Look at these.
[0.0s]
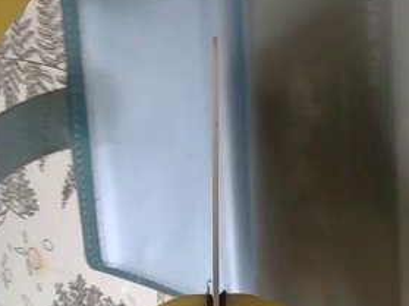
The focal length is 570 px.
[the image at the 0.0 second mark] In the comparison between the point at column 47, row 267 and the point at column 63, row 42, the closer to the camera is the point at column 63, row 42.
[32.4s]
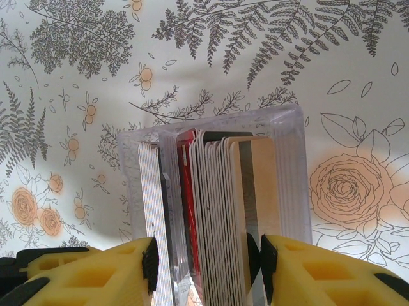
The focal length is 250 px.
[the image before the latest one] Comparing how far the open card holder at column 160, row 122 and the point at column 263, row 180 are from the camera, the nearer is the point at column 263, row 180.
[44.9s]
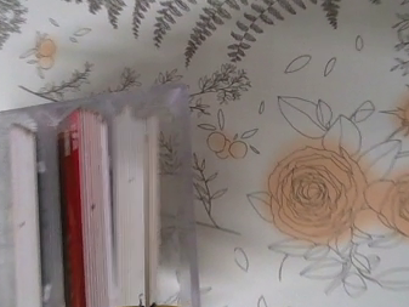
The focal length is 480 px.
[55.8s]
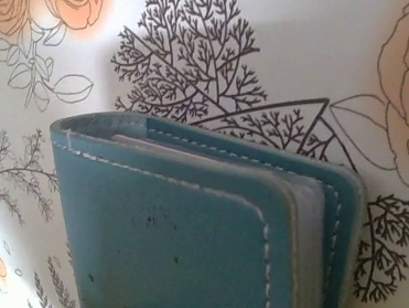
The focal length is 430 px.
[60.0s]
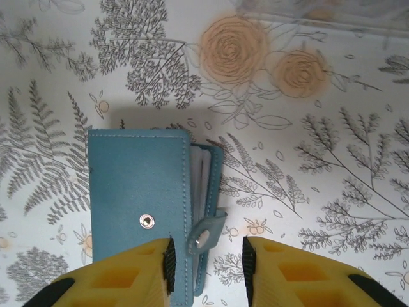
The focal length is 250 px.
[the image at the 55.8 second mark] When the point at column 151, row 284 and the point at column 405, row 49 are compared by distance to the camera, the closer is the point at column 405, row 49.
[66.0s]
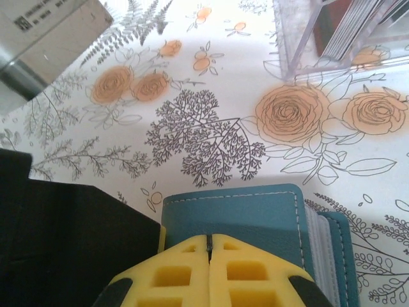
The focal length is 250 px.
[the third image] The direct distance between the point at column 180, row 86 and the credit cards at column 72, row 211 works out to 3 inches.
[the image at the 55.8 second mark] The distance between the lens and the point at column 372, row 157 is 3 inches.
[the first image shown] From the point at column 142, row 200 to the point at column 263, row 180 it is 2 inches.
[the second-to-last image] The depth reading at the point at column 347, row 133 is 6 inches.
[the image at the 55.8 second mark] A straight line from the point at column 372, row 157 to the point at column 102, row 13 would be 3 inches long.
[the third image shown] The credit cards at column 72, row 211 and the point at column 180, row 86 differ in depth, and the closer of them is the credit cards at column 72, row 211.
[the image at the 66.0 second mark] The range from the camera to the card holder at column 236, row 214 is 4 inches.
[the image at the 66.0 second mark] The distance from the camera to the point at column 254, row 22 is 7 inches.
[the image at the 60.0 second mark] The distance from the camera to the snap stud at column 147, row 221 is 6 inches.
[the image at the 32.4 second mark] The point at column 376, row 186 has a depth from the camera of 5 inches.
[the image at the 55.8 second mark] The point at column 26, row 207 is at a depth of 7 inches.
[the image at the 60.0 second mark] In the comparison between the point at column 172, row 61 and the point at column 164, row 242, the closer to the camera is the point at column 164, row 242.
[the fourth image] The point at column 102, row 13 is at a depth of 5 inches.
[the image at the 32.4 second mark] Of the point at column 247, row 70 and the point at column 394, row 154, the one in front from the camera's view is the point at column 394, row 154.
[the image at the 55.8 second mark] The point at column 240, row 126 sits 4 inches from the camera.
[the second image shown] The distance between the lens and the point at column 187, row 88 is 7 inches.
